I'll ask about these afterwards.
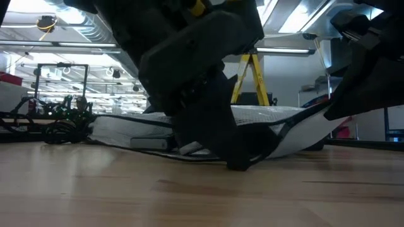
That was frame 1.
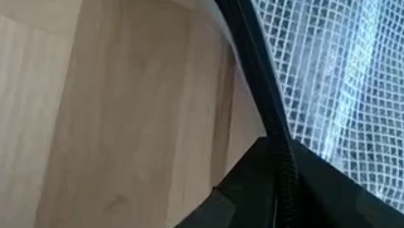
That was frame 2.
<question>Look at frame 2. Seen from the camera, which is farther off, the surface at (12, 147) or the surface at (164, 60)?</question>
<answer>The surface at (164, 60)</answer>
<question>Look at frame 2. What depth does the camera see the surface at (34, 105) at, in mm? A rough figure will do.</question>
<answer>Approx. 121 mm</answer>
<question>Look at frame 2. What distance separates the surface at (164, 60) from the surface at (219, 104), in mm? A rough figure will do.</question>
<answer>Approx. 29 mm</answer>
